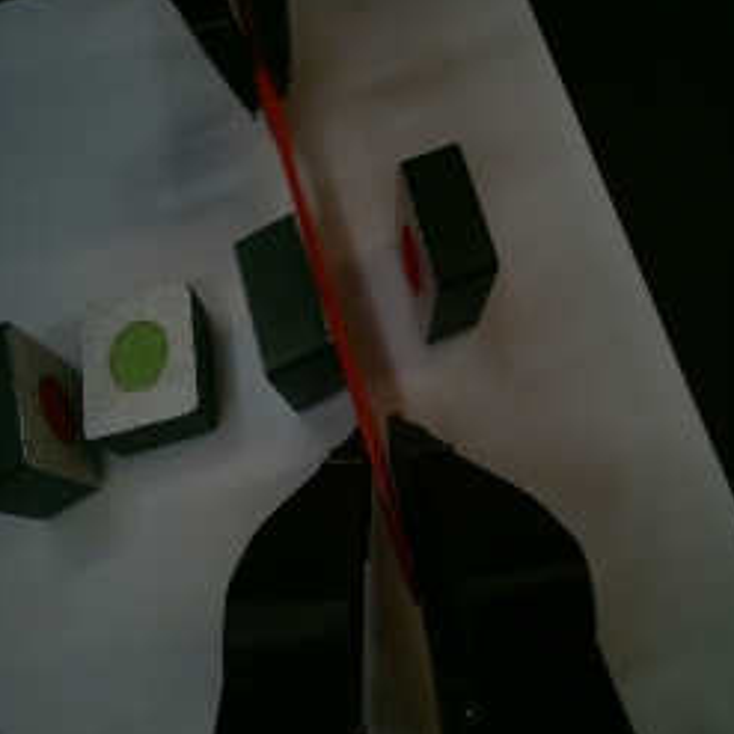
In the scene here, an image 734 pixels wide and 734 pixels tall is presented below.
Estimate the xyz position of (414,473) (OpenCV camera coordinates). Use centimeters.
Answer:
(1.1, 1.8, 10.3)

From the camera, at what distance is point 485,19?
0.207m

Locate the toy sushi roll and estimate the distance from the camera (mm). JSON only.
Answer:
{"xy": [292, 310], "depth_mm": 131}

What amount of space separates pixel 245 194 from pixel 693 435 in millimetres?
185

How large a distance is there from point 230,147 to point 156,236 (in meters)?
0.042

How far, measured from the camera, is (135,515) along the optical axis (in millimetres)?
166

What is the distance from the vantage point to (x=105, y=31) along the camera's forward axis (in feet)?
0.708

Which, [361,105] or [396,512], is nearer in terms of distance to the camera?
[396,512]

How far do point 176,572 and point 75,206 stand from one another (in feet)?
0.413

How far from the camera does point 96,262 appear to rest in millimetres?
190

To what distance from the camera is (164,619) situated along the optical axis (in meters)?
0.159

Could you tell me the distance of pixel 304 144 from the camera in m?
0.192

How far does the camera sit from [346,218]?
7.22 inches

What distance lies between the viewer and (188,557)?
6.39 inches

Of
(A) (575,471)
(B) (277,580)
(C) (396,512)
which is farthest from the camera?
(A) (575,471)

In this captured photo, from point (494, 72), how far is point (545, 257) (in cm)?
6.8

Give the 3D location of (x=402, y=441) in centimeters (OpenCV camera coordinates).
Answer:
(0.9, 1.4, 11.7)

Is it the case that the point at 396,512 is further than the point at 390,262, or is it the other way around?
the point at 390,262
